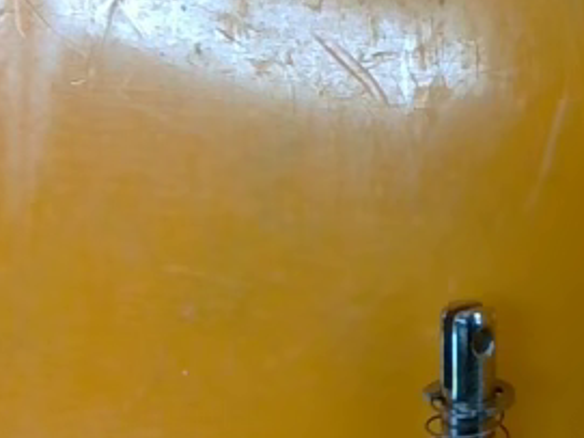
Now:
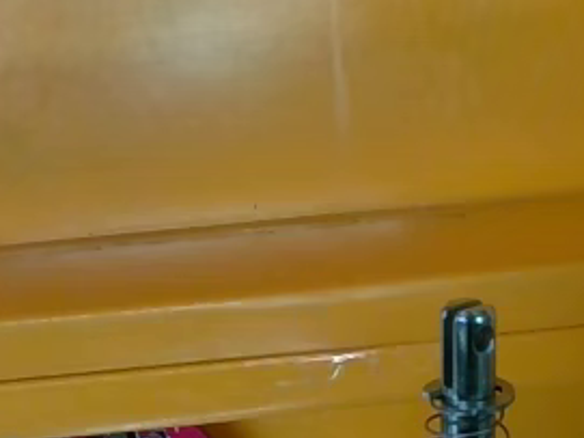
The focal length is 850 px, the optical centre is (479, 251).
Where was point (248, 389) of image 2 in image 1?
out of view
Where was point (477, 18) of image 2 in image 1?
out of view
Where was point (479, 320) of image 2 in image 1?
moved
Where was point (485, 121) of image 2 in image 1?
out of view
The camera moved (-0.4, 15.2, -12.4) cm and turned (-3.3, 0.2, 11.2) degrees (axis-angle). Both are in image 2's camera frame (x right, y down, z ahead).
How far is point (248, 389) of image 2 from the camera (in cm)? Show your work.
Same point in image 1: out of view, so can't triangulate
Estimated depth ≈ 19.9 cm
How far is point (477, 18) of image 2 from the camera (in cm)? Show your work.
Same point in image 1: out of view, so can't triangulate
Estimated depth ≈ 24.3 cm
